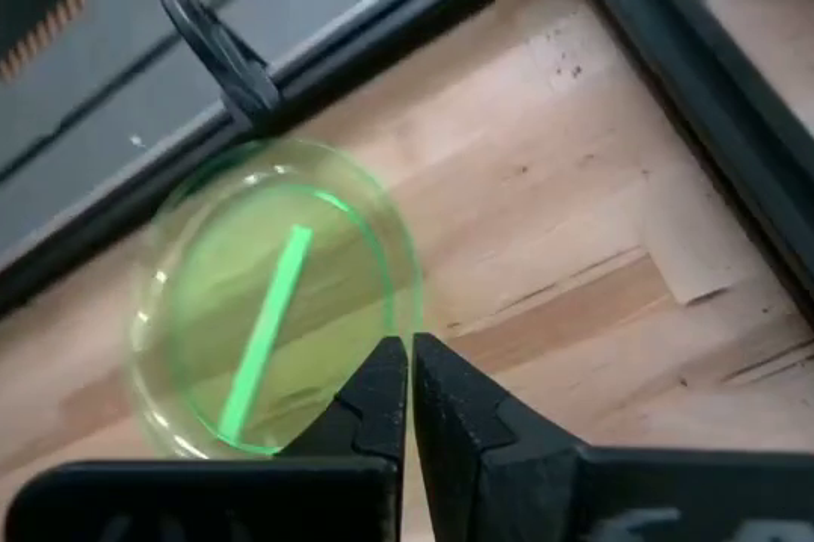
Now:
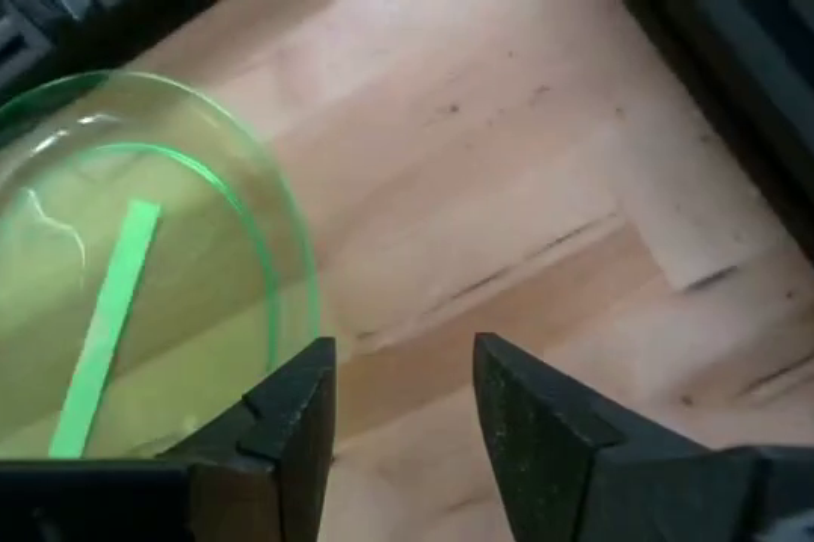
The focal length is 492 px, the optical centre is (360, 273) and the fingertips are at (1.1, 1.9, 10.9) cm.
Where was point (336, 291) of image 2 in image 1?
[435, 294]
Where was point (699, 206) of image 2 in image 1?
[702, 242]
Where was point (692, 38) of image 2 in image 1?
[695, 124]
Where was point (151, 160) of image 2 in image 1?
[307, 199]
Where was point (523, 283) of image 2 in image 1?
[566, 294]
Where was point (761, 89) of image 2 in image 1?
[739, 164]
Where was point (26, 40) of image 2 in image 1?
[234, 117]
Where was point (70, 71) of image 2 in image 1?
[258, 136]
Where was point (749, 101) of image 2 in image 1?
[733, 171]
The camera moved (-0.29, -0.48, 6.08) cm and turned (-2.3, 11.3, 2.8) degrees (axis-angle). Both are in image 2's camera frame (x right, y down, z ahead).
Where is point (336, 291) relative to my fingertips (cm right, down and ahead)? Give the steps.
In image 1: (435, 294)
Lens distortion: small
With the camera's turn undone = (435, 294) rotated by (2.3, -11.3, -2.8) degrees = (338, 273)
Disparity in y = 273 - 291 = -18 px
Pixels from centre = 273 - 273 = 0 px
Depth = (focal length * move down - pixels from centre * move ahead) / disparity = (492 * (-0.48) - 0 * 6.08) / (-18) = (-236.16 - 0) / (-18) = -236.16 / (-18) = 13.1 cm
Right of the camera = (x - centre x) * depth / focal length = (336 - 360) * 13.1 / 492 = -0.6 cm
Down from the camera = (y - centre y) * depth / focal length = (291 - 273) * 13.1 / 492 = 0.5 cm
Offset = (right, down, depth) - fingertips = (-0.6, 0.5, 13.1) - (1.1, 1.9, 10.9) = (-1.7, -1.4, 2.2) cm
Is that point where the fingertips would close? no
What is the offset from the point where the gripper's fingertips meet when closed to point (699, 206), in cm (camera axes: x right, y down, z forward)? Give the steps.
In image 1: (702, 242)
Lens distortion: small
With the camera's turn undone = (702, 242) rotated by (2.3, -11.3, -2.8) degrees = (573, 214)
Disparity in x = 573 - 699 = -126 px
Pixels from centre = 573 - 360 = 213 px
Depth = (focal length * move right - pixels from centre * move ahead) / disparity = (492 * (-0.29) - 213 * 6.08) / (-126) = (-142.68 - 1295.04) / (-126) = -1437.72 / (-126) = 11.4 cm
Right of the camera: about 8.0 cm
Down from the camera: about -1.6 cm
Offset = (right, down, depth) - fingertips = (8.0, -1.6, 11.4) - (1.1, 1.9, 10.9) = (6.9, -3.5, 0.5) cm
Is that point where the fingertips would close? no
